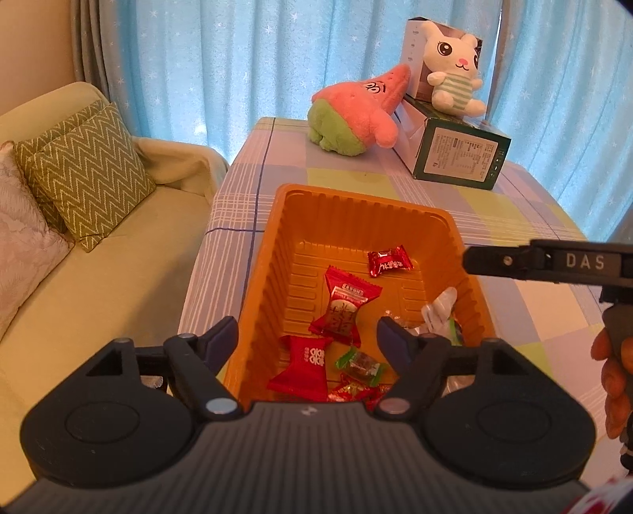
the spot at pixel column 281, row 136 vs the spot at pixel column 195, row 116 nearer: The spot at pixel column 281, row 136
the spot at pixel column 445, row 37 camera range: 40 cm
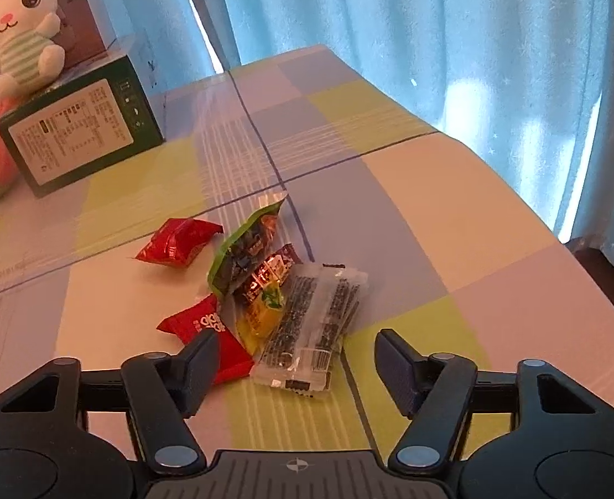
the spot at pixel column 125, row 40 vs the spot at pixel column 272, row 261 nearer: The spot at pixel column 272, row 261
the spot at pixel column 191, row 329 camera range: 25 cm
